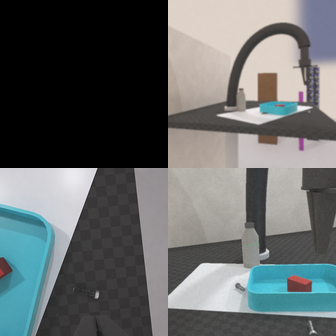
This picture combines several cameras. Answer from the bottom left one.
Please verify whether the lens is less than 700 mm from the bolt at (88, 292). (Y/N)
Y
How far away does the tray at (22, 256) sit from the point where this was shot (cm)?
About 28.2 cm.
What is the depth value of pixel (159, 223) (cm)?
About 122.9 cm from the camera.
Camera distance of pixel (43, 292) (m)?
The camera is 0.288 m from pixel (43, 292).
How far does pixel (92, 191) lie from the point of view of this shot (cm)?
28.9 cm or so.
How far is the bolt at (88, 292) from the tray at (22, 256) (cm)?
It's about 12.4 cm.
